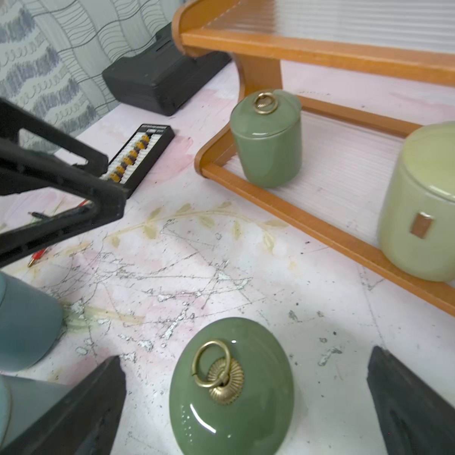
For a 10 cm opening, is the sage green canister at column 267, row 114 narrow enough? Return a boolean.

true

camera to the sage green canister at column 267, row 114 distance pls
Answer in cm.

24.4 cm

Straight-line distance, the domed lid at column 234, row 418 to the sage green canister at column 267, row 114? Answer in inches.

8.8 in

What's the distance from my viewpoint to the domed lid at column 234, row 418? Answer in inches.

5.3 in

